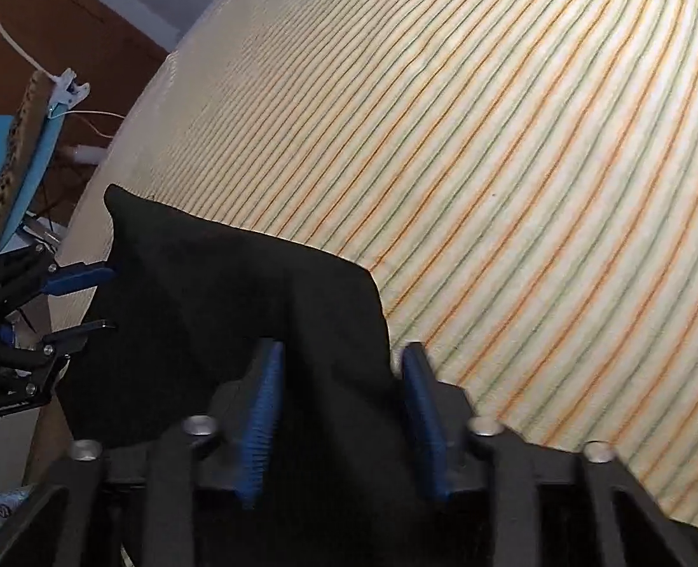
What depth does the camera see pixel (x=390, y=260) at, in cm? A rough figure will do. 15 cm
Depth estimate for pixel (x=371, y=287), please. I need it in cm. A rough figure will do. 15 cm
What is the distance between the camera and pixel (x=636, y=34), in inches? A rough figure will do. 5 in
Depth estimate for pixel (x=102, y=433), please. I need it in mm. 214 mm
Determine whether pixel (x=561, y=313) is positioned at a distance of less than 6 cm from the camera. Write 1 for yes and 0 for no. 0
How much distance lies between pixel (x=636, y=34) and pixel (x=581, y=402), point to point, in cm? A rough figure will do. 16 cm
